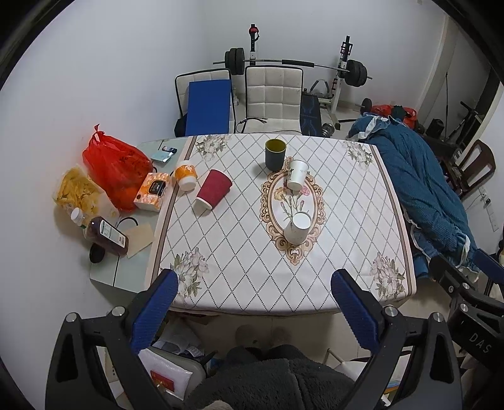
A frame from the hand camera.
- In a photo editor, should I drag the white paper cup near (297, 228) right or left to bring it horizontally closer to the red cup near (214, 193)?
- Left.
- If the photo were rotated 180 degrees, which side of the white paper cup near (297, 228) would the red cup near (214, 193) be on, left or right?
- Right.
